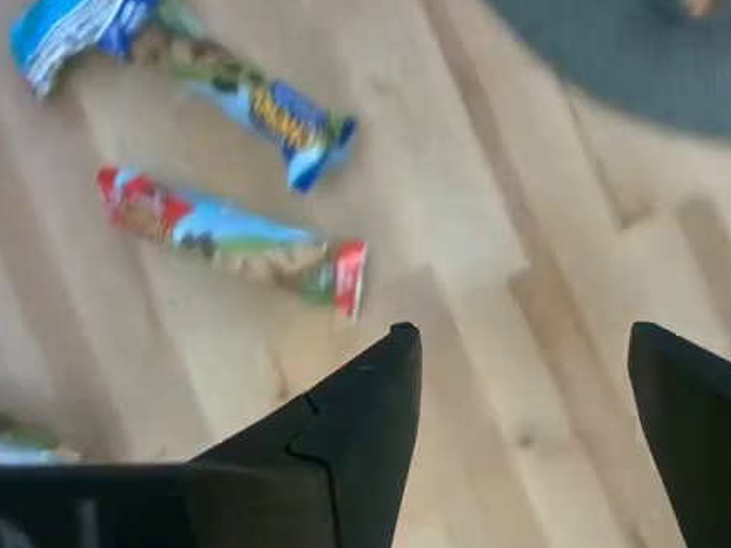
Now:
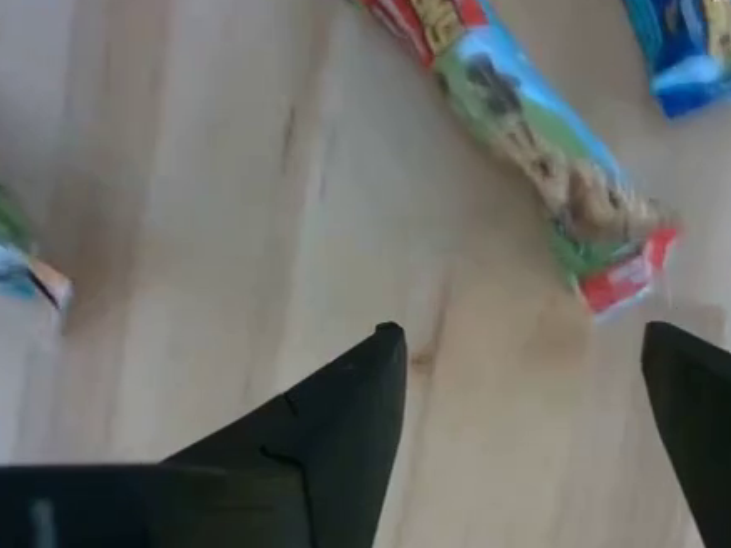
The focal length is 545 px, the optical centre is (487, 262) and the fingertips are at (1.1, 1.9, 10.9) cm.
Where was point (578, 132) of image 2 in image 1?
[262, 233]
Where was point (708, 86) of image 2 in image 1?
[317, 161]
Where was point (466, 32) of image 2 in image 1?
[173, 228]
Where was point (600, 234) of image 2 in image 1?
[304, 277]
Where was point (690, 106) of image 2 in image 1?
[312, 180]
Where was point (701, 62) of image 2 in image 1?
[301, 154]
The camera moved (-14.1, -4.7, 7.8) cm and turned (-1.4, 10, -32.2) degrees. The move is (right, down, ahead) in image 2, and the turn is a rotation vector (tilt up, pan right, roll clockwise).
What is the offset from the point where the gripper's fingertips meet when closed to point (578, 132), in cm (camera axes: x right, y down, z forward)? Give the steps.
Same point in image 1: (262, 233)
Lens distortion: small
Corrected for the turn = (262, 233) rotated by (1.4, -10, 32.2) degrees = (205, 63)
Disparity in x = 205 − 578 = -373 px
Pixels from centre = 205 − 487 = -282 px
Depth = (focal length × move right − pixels from centre × move ahead) ÷ disparity = (545 × (-14.1) − (-282) × 7.8) ÷ (-373) = (-7684.5 − (-2199.6)) ÷ (-373) = -5484.9 ÷ (-373) = 14.7 cm
Right of the camera = (x − centre x) × depth ÷ focal length = (578 − 487) × 14.7 ÷ 545 = 2.5 cm
Down from the camera = (y − centre y) × depth ÷ focal length = (132 − 262) × 14.7 ÷ 545 = -3.5 cm
From the fingertips = (right, down, depth) − fingertips = (2.5, -3.5, 14.7) − (1.1, 1.9, 10.9) = (1.4, -5.4, 3.8) cm
Between the fingers? no
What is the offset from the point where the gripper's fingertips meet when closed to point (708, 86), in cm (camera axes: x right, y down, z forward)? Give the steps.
Same point in image 1: (317, 161)
Lens distortion: small
Corrected for the turn = (317, 161) rotated by (1.4, -10, 32.2) degrees = (301, 34)
Disparity in x = 301 − 708 = -407 px
Pixels from centre = 301 − 487 = -186 px
Depth = (focal length × move right − pixels from centre × move ahead) ÷ disparity = (545 × (-14.1) − (-186) × 7.8) ÷ (-407) = (-7684.5 − (-1450.8)) ÷ (-407) = -6233.7 ÷ (-407) = 15.3 cm
Right of the camera = (x − centre x) × depth ÷ focal length = (708 − 487) × 15.3 ÷ 545 = 6.2 cm
Down from the camera = (y − centre y) × depth ÷ focal length = (86 − 262) × 15.3 ÷ 545 = -4.9 cm
From the fingertips = (right, down, depth) − fingertips = (6.2, -4.9, 15.3) − (1.1, 1.9, 10.9) = (5.1, -6.8, 4.4) cm
Between the fingers? no
